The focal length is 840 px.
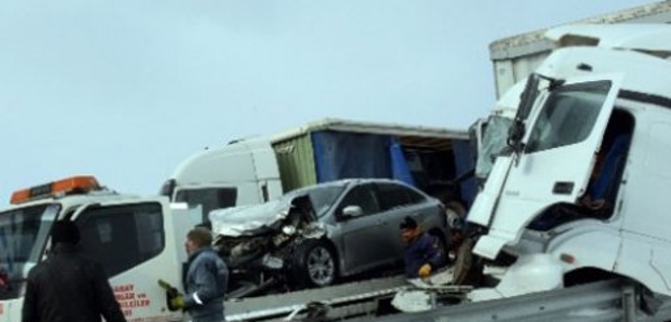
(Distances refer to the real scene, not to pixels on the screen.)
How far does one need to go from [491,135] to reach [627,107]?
4.64 feet

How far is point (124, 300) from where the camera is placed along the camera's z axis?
680 centimetres

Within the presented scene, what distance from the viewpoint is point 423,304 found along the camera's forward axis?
736 centimetres

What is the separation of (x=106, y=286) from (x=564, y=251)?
12.2 ft

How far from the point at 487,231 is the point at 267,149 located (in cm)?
763

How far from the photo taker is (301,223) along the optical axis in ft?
33.2

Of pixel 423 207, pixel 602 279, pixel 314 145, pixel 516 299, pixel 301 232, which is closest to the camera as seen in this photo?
pixel 516 299

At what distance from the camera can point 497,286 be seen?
7.09m

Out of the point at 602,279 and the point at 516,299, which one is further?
the point at 602,279

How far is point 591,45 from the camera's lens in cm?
843

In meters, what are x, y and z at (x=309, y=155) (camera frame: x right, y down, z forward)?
(-0.45, -0.10, 14.34)

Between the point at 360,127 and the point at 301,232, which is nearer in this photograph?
the point at 301,232

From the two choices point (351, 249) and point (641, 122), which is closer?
point (641, 122)

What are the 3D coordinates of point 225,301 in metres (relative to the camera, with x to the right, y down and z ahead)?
(-1.05, 1.35, 8.02)

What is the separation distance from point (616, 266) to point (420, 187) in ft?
33.1

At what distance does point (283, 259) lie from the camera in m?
9.64

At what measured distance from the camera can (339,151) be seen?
14.7 meters

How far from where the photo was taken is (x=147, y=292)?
275 inches

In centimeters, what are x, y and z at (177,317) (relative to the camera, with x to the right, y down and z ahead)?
(-135, 133, 712)

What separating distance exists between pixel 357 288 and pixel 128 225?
8.98 ft

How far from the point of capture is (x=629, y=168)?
7162mm

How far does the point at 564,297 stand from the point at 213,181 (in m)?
7.96

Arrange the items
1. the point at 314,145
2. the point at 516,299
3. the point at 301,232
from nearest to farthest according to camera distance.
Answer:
the point at 516,299
the point at 301,232
the point at 314,145
